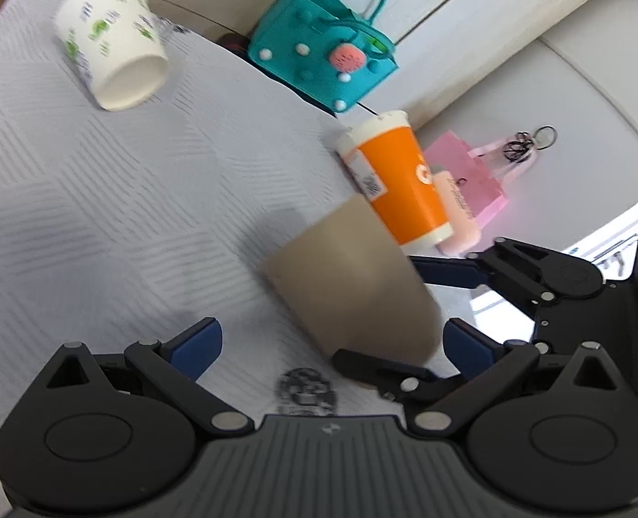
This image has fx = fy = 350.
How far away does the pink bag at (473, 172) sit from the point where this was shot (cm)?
91.0 cm.
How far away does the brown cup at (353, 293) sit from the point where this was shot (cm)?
18.4 cm.
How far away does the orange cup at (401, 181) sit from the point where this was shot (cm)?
31.8 cm.
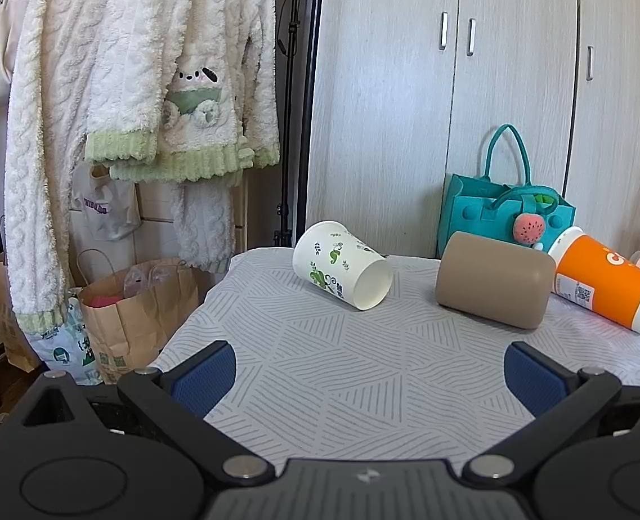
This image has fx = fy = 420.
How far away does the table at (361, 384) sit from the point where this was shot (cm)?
28.5 cm.
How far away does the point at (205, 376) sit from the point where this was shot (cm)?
12.3 cm.
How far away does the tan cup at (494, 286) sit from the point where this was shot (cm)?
35.8 cm.
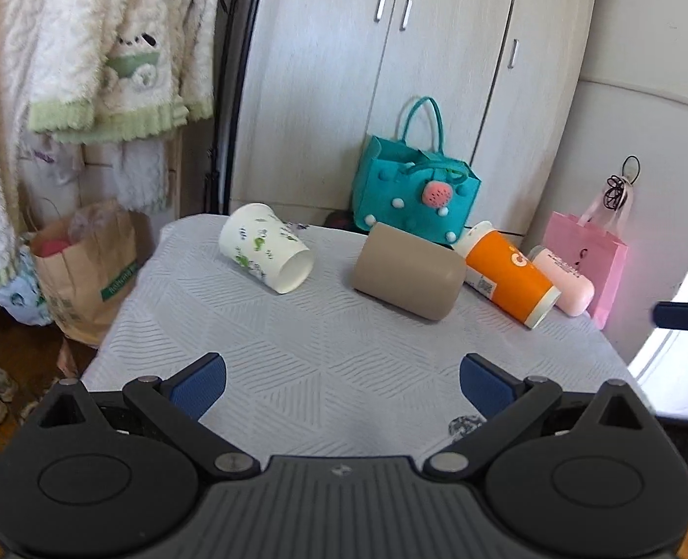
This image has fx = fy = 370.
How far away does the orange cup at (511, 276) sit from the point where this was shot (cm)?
40.6 cm.
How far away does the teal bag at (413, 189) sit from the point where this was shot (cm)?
84.6 cm.
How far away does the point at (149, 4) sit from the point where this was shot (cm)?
42.1 cm.
